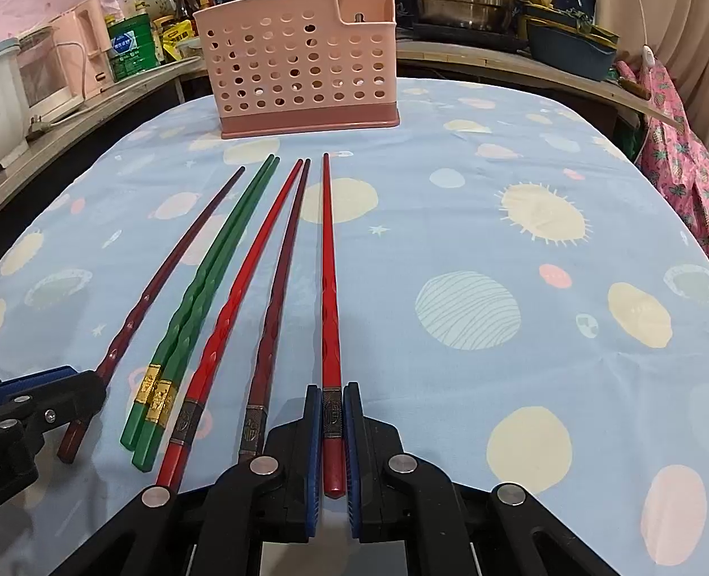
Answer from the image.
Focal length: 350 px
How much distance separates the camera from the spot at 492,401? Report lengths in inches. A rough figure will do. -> 5 in.
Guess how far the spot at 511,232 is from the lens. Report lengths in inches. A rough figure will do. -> 8 in.
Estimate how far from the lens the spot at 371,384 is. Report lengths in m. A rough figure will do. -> 0.13 m.
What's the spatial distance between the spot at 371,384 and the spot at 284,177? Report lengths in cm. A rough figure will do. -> 18 cm.
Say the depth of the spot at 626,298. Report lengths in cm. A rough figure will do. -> 15 cm.
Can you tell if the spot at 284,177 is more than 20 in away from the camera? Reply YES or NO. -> NO.
